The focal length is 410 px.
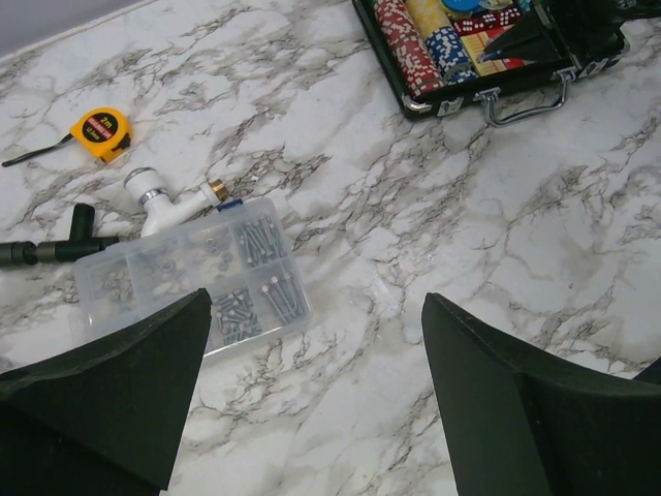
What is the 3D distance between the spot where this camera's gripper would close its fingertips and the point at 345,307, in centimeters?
27.6

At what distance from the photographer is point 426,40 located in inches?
19.19

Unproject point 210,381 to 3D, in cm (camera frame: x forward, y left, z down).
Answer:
(39.6, 12.1, 12.6)

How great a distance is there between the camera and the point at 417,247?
444mm

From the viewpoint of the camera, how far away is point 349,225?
450 mm

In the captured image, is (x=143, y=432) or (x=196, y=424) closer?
(x=143, y=432)

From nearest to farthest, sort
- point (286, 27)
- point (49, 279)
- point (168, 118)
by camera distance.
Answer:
point (49, 279), point (168, 118), point (286, 27)

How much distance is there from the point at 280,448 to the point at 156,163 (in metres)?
0.339

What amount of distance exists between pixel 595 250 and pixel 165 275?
18.05 inches

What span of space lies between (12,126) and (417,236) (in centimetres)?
49.4

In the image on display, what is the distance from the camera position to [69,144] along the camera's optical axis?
1.547ft

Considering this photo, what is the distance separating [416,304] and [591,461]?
37.2 centimetres

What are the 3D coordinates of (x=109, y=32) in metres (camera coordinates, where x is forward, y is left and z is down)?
(0.524, 0.292, -0.289)

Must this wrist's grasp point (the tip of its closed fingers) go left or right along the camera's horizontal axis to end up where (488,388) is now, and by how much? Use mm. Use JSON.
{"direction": "right", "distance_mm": 41}

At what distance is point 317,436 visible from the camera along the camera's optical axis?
0.384m

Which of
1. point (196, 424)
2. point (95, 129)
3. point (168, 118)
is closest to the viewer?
point (196, 424)

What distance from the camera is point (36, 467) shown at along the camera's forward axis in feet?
0.212

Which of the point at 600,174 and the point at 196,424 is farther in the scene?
the point at 600,174

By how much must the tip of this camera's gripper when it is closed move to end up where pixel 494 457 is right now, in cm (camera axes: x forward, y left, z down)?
(-6.3, -4.1, 2.5)

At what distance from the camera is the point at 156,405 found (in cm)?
10.5

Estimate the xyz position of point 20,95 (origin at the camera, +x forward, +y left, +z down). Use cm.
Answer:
(49.1, 38.4, -19.3)

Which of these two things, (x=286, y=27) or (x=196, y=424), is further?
(x=286, y=27)

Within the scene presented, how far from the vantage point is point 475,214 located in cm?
45.8

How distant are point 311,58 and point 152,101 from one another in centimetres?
20.6

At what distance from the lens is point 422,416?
39.2 cm

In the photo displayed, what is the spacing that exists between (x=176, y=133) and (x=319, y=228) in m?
0.210

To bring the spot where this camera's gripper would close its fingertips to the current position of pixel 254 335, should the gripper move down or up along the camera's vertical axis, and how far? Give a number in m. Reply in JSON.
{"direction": "down", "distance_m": 0.062}
